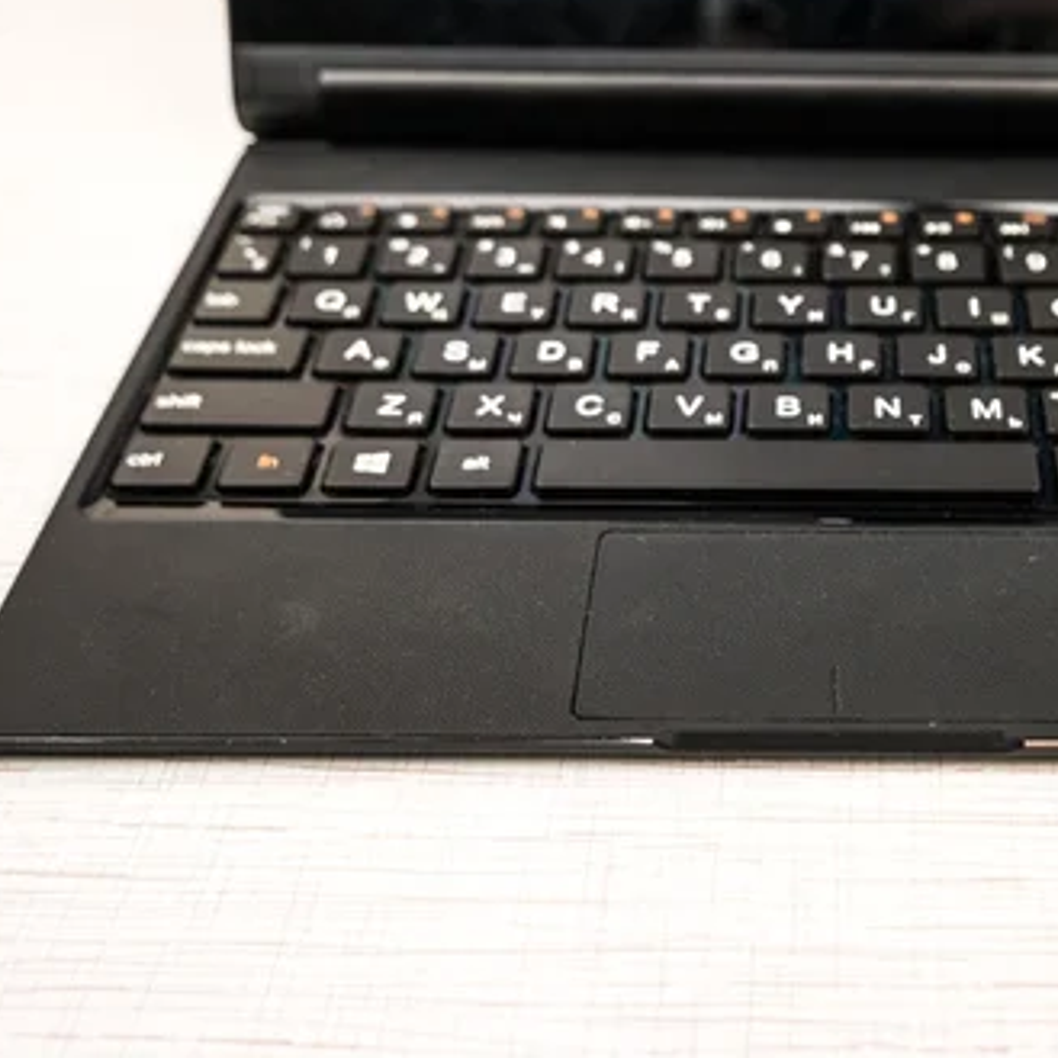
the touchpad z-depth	419 mm
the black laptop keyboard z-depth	466 mm
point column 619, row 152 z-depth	532 mm
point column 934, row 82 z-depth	524 mm
